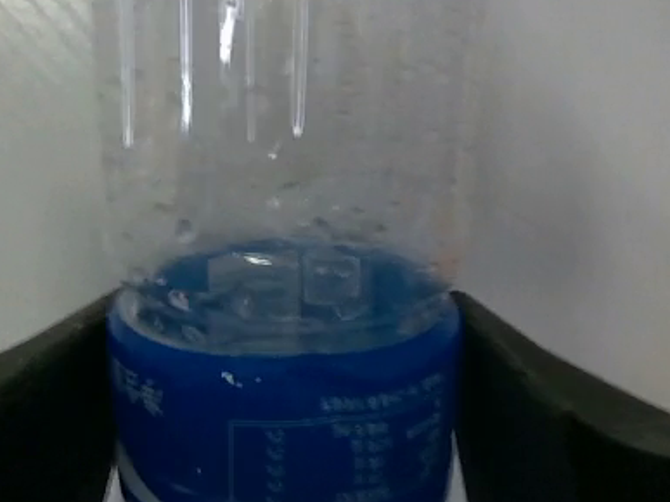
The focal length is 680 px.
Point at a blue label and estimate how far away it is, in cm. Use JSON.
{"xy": [286, 482], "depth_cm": 9.5}
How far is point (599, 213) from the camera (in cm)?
16.3
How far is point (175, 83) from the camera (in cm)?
13.9
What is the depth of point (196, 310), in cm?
10.8
